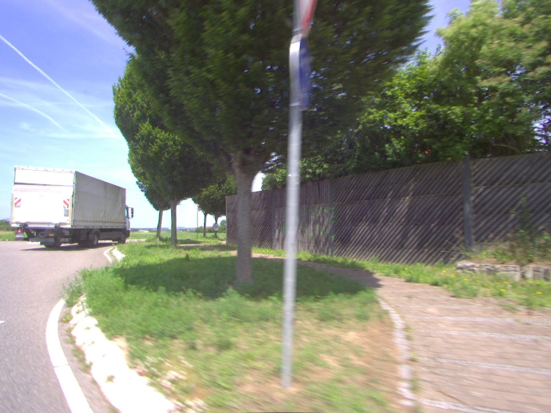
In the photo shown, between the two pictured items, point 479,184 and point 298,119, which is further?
point 479,184

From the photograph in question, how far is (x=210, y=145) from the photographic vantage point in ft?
21.1

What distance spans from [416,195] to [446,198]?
91cm

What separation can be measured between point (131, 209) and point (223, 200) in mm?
8801

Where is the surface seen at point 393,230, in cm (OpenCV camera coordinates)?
(381, 74, 1085)

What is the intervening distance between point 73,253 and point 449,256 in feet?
45.8

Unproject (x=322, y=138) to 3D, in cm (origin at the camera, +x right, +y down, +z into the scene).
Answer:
(84, -117, 607)

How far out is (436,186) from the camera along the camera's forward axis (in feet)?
32.0

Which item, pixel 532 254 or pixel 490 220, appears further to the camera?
pixel 490 220

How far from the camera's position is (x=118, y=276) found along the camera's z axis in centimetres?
635

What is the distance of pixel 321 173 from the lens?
1336cm

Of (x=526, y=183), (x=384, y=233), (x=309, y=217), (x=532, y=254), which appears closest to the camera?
(x=532, y=254)

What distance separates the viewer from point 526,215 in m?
7.80

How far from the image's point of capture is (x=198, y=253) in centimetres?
1158

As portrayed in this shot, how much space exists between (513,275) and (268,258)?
757 centimetres

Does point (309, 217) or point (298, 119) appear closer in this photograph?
point (298, 119)

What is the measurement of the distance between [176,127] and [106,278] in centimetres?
328

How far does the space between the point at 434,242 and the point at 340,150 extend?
15.0ft

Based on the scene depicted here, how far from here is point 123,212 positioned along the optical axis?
2228cm

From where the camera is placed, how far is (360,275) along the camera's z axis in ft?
28.9

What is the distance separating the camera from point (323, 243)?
13.4m

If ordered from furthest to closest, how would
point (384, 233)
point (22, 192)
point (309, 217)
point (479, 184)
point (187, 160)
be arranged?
1. point (22, 192)
2. point (309, 217)
3. point (187, 160)
4. point (384, 233)
5. point (479, 184)

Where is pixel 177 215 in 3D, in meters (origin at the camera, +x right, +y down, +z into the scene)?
(-4.19, 0.38, 14.51)
